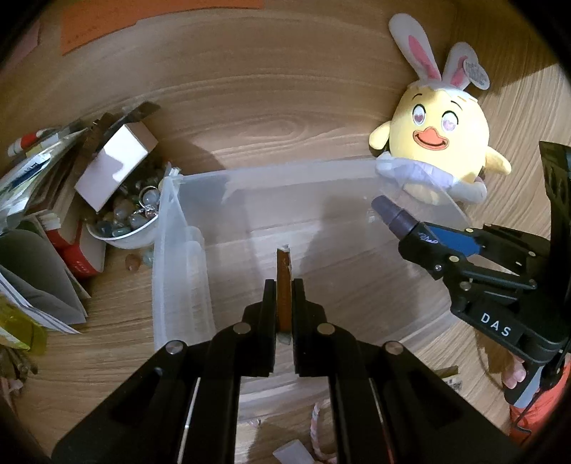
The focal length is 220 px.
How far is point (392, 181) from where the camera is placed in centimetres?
22.7

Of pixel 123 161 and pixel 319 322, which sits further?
pixel 123 161

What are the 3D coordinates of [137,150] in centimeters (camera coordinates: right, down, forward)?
(-11.4, -6.2, 13.4)

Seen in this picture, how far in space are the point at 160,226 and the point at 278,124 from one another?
192 millimetres

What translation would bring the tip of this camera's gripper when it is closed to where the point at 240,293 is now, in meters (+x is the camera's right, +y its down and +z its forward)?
(-0.038, 0.018, 0.048)

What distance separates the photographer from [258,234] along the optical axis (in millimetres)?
219

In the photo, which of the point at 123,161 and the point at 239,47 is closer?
the point at 123,161

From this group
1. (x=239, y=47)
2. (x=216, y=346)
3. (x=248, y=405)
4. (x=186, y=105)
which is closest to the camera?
(x=216, y=346)

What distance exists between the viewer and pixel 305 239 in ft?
0.724

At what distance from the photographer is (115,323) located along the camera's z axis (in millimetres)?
142

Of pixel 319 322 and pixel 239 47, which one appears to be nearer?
pixel 319 322

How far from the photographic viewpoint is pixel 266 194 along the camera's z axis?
0.618ft

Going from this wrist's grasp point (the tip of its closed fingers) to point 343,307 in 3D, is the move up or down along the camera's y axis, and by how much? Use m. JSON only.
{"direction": "down", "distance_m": 0.031}

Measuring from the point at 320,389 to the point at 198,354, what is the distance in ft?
0.376

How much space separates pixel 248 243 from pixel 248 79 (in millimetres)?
174

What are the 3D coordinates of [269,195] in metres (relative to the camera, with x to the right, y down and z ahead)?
(-0.013, -0.031, 0.190)

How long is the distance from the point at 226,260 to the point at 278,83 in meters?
0.197

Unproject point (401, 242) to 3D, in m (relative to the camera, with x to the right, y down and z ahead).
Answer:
(0.089, 0.009, 0.151)

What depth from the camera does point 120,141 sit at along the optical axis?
12.2cm

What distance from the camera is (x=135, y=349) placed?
5.20 inches

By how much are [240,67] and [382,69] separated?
196 mm

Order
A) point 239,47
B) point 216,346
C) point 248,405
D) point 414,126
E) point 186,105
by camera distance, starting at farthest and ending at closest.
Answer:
point 414,126 → point 186,105 → point 239,47 → point 248,405 → point 216,346

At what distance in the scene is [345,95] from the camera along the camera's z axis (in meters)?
0.243

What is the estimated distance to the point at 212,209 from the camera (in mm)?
184

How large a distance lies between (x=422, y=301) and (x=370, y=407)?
0.614 ft

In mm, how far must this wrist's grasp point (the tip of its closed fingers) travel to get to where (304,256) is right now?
80

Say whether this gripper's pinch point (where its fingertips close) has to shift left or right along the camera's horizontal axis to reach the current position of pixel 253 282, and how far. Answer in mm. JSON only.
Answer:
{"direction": "left", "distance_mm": 27}
